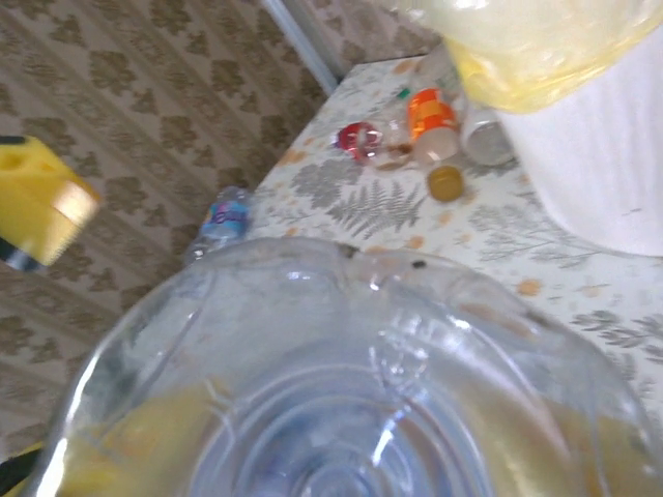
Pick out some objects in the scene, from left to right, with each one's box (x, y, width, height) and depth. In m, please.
- bottle with blue label: [184, 186, 66, 79], 0.664 m
- bottle with red label: [336, 89, 76, 82], 0.581 m
- yellow plastic bag: [375, 0, 288, 113], 0.215 m
- bottle with orange label: [407, 88, 52, 82], 0.476 m
- yellow bottle cap: [427, 165, 37, 37], 0.446 m
- clear plastic cup: [460, 98, 55, 68], 0.427 m
- white trash bin: [498, 26, 165, 230], 0.253 m

